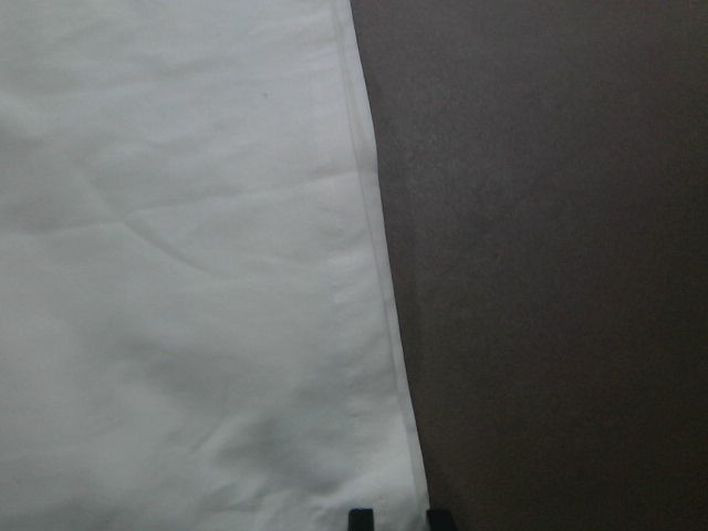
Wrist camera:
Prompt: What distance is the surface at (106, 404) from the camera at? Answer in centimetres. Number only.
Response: 20.3

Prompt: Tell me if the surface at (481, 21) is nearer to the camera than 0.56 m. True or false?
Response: True.

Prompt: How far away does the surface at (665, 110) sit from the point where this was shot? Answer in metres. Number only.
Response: 0.258

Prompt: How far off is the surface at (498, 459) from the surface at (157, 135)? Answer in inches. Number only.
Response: 8.6

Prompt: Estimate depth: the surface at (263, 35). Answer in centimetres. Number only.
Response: 28.7

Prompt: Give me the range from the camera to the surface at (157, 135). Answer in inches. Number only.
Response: 10.2

